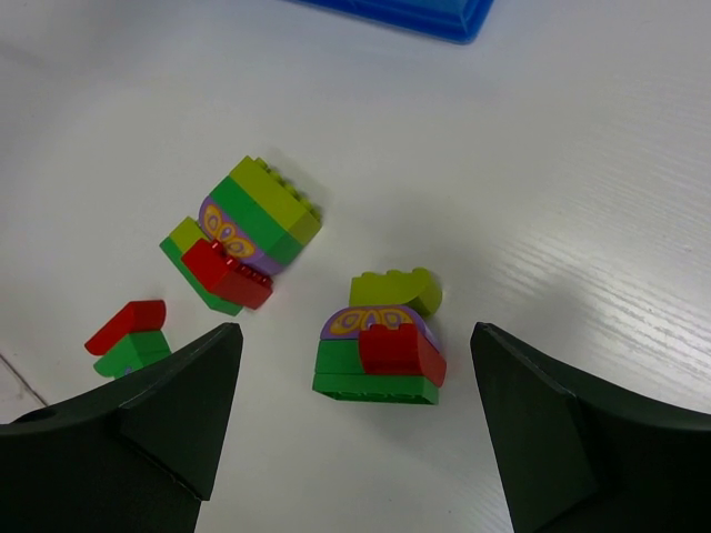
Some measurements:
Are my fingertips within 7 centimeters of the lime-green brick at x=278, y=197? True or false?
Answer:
False
